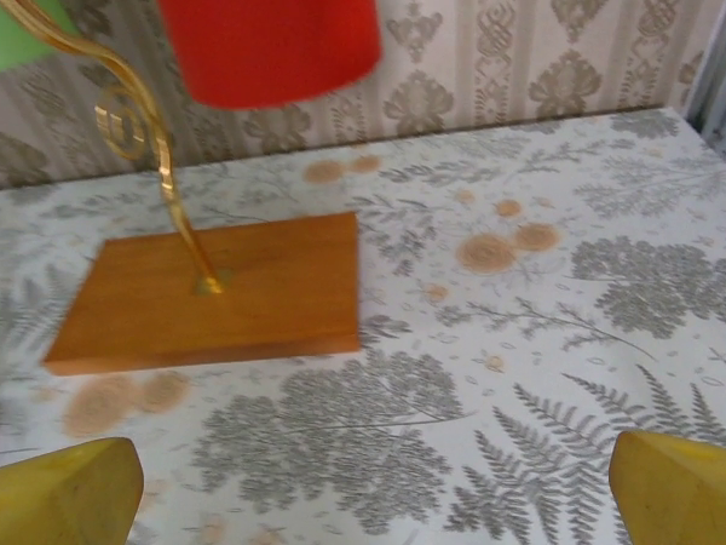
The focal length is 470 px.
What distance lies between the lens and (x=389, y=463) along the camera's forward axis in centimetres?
25.2

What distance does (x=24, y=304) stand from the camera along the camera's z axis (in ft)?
1.240

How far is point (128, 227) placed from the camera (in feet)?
1.412

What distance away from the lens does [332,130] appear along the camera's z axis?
48.3 centimetres

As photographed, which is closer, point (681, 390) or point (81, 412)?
point (681, 390)

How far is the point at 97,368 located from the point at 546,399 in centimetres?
28.6

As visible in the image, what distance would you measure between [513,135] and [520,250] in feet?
0.522

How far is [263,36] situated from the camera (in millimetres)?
156

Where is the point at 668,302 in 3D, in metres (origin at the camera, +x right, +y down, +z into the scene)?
(0.197, 0.019, 0.298)

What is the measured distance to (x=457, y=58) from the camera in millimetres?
435

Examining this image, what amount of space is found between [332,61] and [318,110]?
1.039ft

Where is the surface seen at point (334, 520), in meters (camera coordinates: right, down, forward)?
(-0.014, 0.125, 0.236)

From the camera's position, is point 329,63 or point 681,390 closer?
point 329,63

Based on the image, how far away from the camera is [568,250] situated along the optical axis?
34.1cm

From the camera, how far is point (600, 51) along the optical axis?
0.430 metres

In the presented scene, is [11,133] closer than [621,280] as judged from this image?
No

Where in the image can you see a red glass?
[271, 42]

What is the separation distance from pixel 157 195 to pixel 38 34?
0.264 metres
